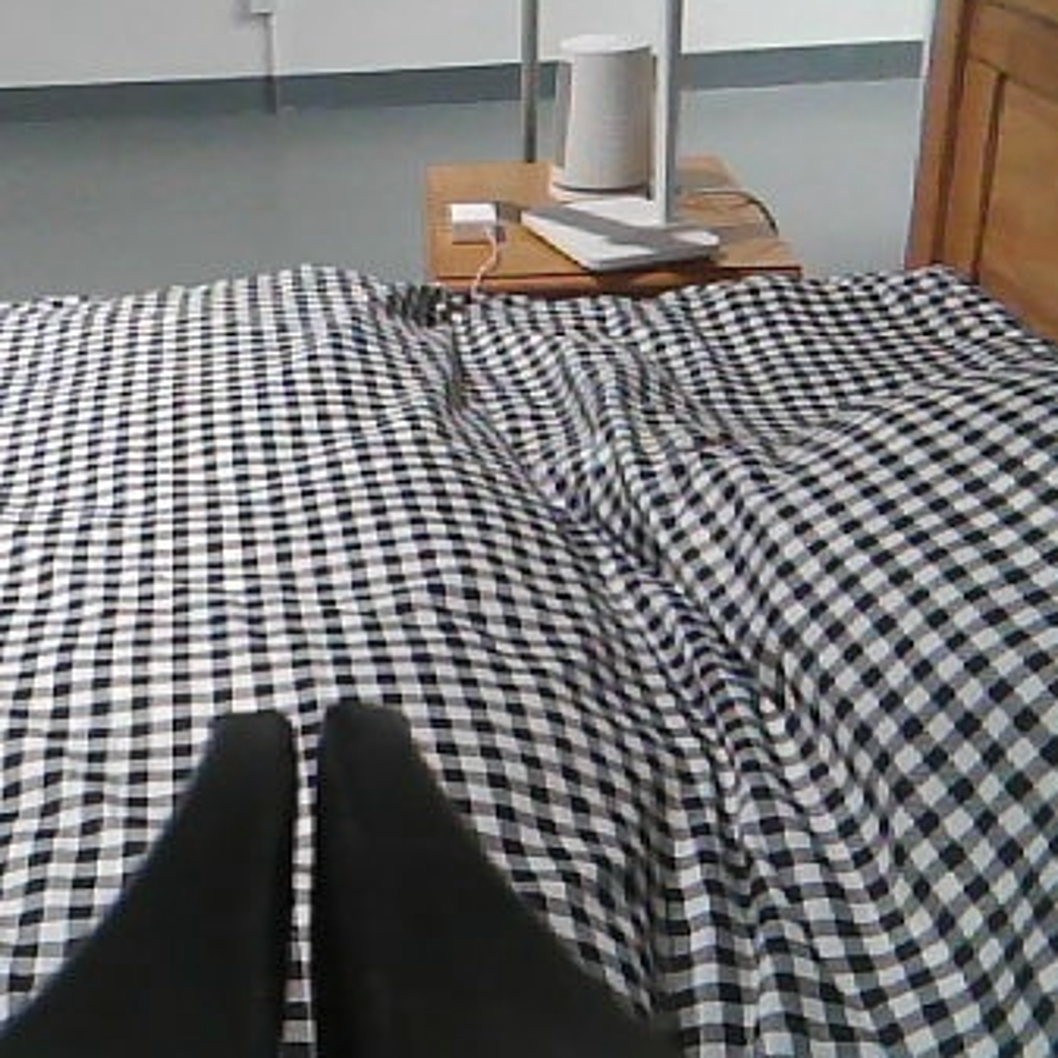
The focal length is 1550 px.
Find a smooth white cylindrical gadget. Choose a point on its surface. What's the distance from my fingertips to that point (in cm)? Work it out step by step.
Where the fingertips would meet: at (309, 823), depth ~ 12.0 cm
Smooth white cylindrical gadget: at (610, 70), depth ~ 186.2 cm
Ahead = object depth - fingertip depth = 186.2 - 12.0 = 174.2 cm
Right of the fingertips ~ 36.1 cm
Down from the fingertips ~ -46.9 cm
Straight-line distance = sqrt(ahead**2 + right**2 + down**2) = sqrt(174.2**2 + 36.1**2 + (-46.9)**2) = 184.0 cm
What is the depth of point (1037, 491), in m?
0.803
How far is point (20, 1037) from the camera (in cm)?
7.1
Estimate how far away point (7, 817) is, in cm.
72.1
